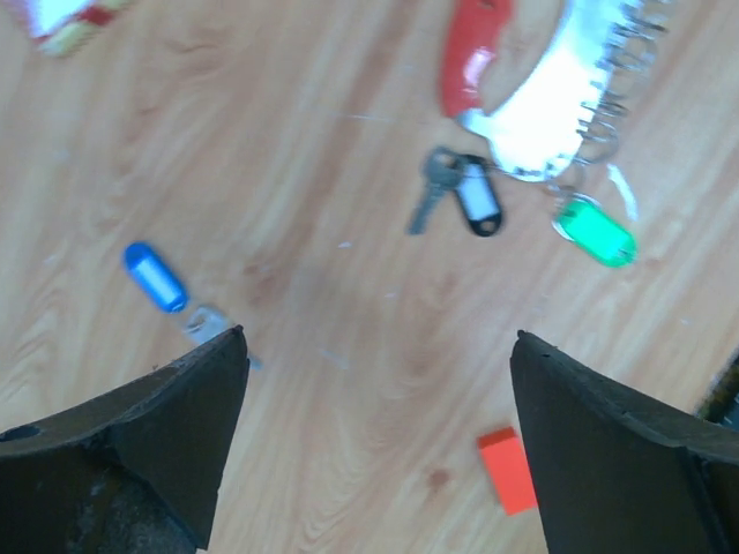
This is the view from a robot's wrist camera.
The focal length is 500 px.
<question>How far does the camera sit from point (340, 435)?
(A) 0.32 metres
(B) 0.20 metres</question>
<answer>A</answer>
<question>Tell me the distance from the viewpoint to point (454, 206).
(A) 0.98 metres
(B) 0.53 metres
(C) 0.29 metres
(D) 1.81 metres</question>
<answer>C</answer>
<question>How far away does point (507, 506) sit from the point where this was shot?
(A) 0.44 metres
(B) 0.21 metres
(C) 0.31 metres</question>
<answer>C</answer>
<question>dist point (375, 409) to point (507, 506)?
(A) 0.10 metres
(B) 0.17 metres
(C) 0.06 metres
(D) 0.04 metres</question>
<answer>A</answer>
<question>What's the distance from my viewpoint to point (422, 297)?
(A) 0.21 metres
(B) 0.30 metres</question>
<answer>B</answer>
